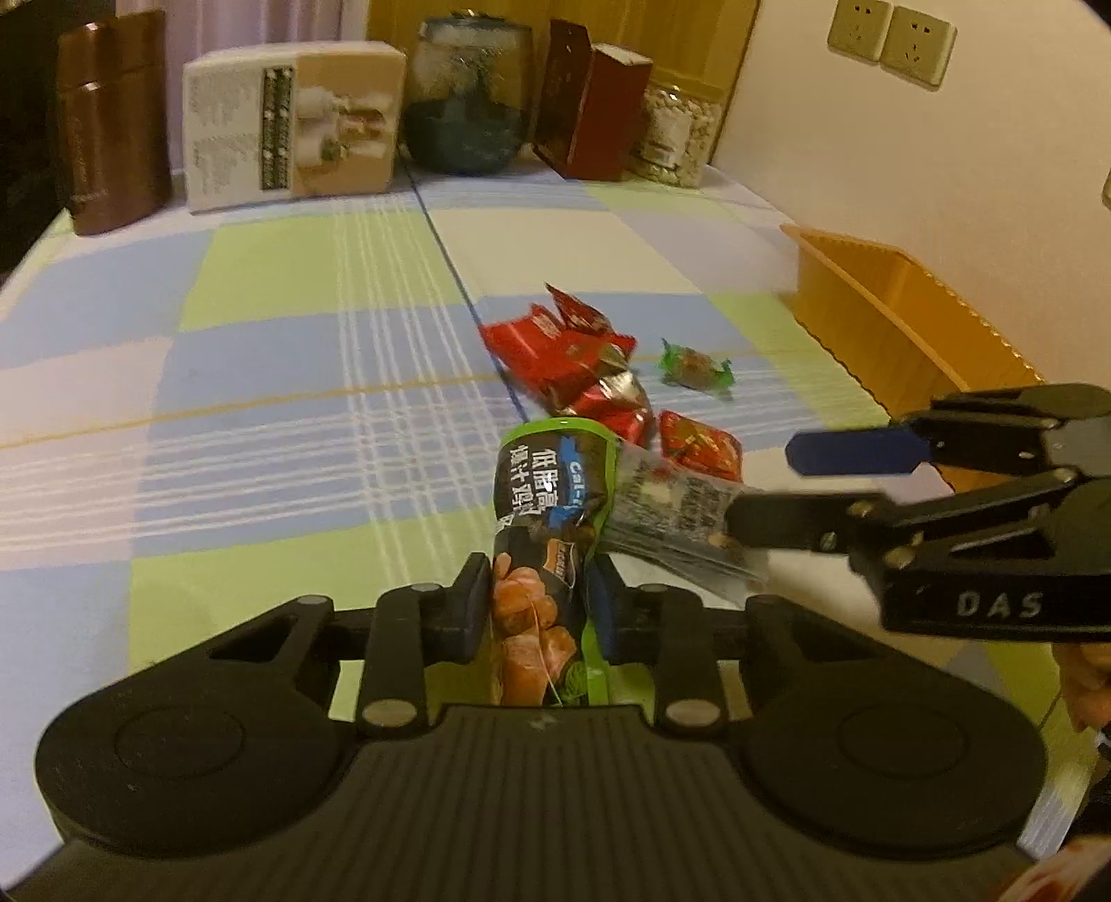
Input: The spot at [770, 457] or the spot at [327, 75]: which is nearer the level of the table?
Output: The spot at [770, 457].
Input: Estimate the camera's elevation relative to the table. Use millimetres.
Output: 164 millimeters.
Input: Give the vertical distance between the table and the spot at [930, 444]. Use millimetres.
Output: 81 millimeters.
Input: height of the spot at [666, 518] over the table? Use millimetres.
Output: 22 millimeters.
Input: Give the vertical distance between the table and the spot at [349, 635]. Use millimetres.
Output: 70 millimeters.
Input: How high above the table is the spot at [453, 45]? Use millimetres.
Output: 133 millimeters.
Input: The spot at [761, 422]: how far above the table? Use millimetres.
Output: 0 millimeters.
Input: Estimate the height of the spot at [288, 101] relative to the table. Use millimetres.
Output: 91 millimeters.
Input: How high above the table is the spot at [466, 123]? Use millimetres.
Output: 57 millimeters.
